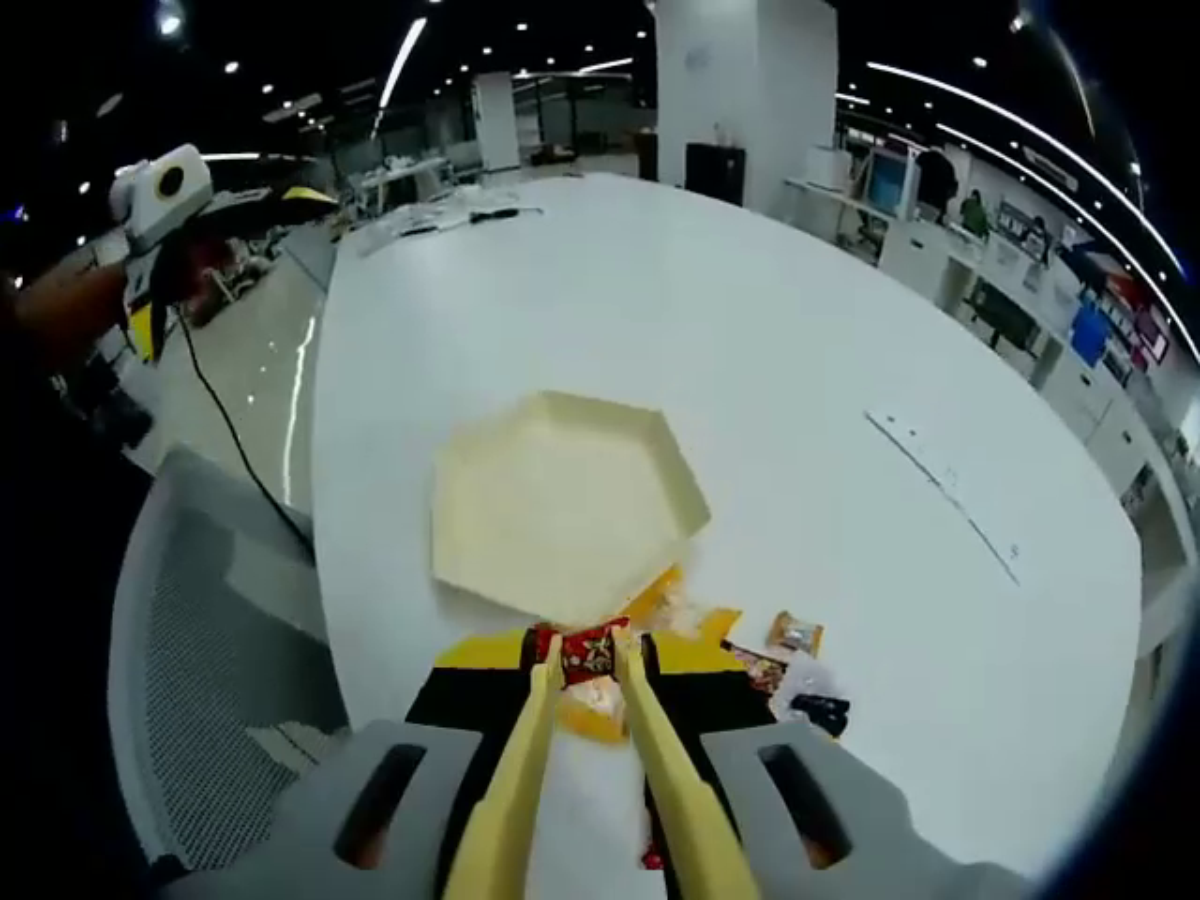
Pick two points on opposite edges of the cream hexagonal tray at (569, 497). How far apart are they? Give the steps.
Real span ≈ 20.6 cm
Edge pixels: (435, 482), (693, 534)
Span in pixels = √((693 − 435)² + (534 − 482)²) = 263 px
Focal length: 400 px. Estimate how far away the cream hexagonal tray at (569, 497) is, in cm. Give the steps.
Depth = focal length × real span ÷ span in pixels = 400 × 20.6 ÷ 263 = 31.3 cm
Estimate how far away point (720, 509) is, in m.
0.31
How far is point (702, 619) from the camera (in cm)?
23.4
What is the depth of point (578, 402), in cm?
36.0
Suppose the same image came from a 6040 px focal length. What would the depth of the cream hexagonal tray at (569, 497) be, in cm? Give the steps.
Depth = focal length × real span ÷ span in pixels = 6040 × 20.6 ÷ 263 = 473.1 cm
